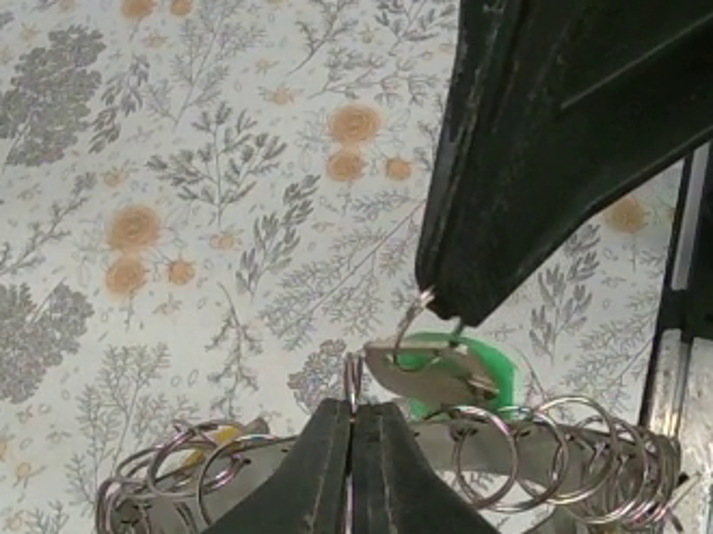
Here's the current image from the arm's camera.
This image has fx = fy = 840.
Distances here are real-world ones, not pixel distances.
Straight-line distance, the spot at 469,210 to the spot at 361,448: 4.2 centimetres.
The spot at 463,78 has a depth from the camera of 13.4 centimetres.
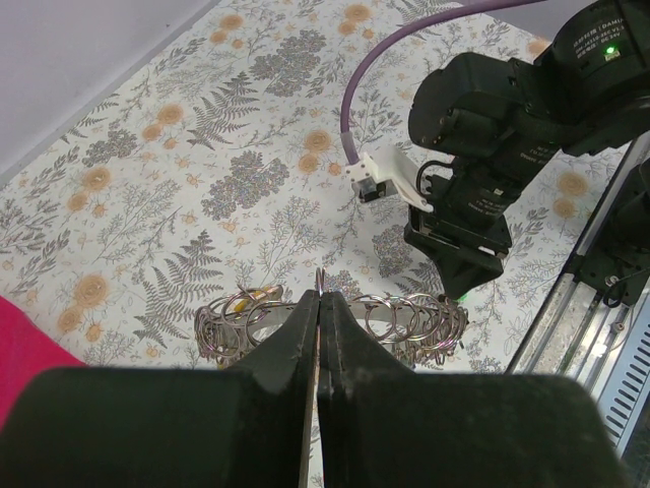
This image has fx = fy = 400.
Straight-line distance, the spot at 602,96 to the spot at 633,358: 34.7 centimetres.
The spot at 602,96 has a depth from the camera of 23.8 centimetres.
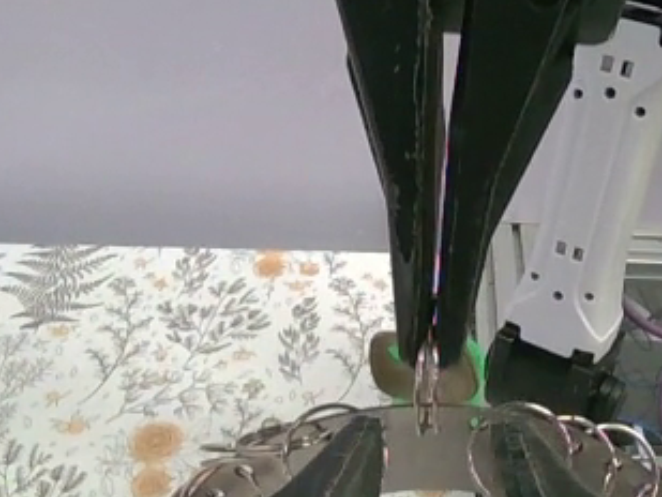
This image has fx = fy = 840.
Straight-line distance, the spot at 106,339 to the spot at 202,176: 19.6 centimetres.
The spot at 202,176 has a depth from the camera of 85.4 centimetres.
